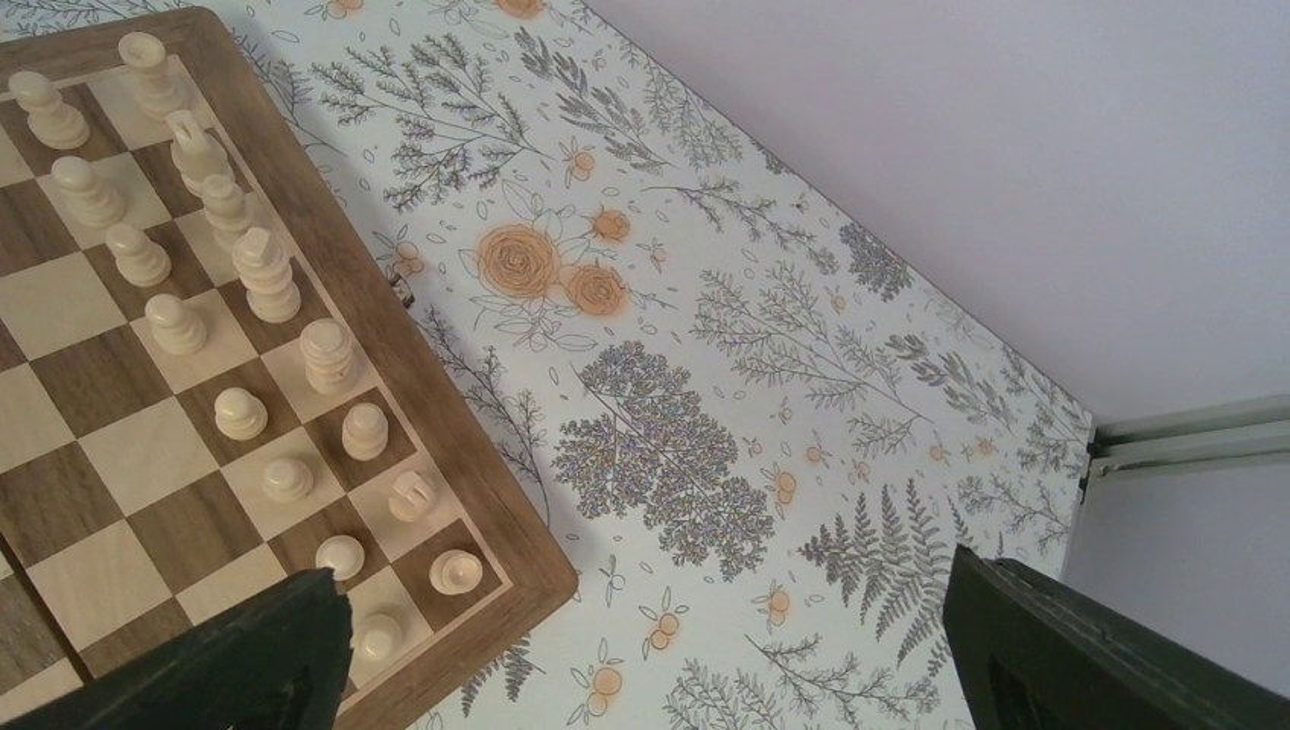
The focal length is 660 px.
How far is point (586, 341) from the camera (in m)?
0.321
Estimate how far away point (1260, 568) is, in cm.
35.8
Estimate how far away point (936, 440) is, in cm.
39.0
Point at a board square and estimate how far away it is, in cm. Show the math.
Position in the image: (195, 531)
Edge pixels: (173, 495), (217, 568)
Span in the image = √((217 − 173)² + (568 − 495)²) = 85 px
Real span ≈ 2.9 cm
Depth = focal length × real span ÷ span in the image = 660 × 2.9 ÷ 85 = 22.5 cm
